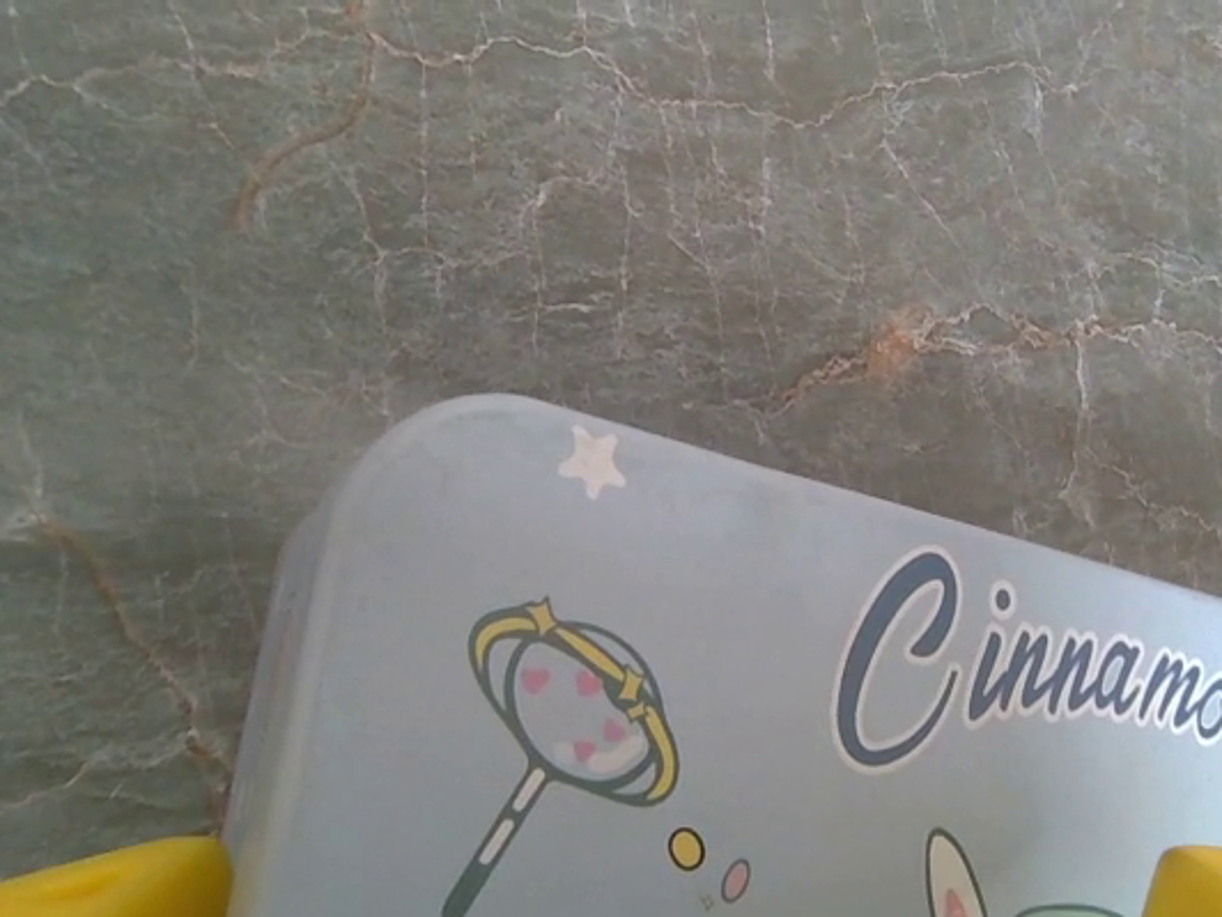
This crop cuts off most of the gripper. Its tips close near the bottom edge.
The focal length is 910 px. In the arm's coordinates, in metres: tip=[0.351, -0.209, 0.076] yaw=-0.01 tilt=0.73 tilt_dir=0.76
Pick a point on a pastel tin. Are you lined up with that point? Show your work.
Pastel tin: at (676, 771)
Where the gripper would land if it went straight down: (684, 883)
Error right in the image ≈ -0.001 m
Error up in the image ≈ 0.012 m
Image right, in the arm's axes = (cos(yaw), sin(yaw)) = (cos(-0.01), sin(-0.01)) = (1.000, -0.010)
Image up, in the arm's axes = (-sin(yaw), cos(yaw)) = (0.010, 1.000)
Move = error right · image right + error up · image up = -0.001 · (1.000, -0.010) + 0.012 · (0.010, 1.000) = (-0.001, 0.012) m
Goal = tip + move = (0.351, -0.209) + (-0.001, 0.012) = (0.350, -0.197) m
Distance to move = √((-0.001)² + 0.012²) = 0.012 m
Lined up (within 0.02 m)? 0.012 < 0.02, so yes
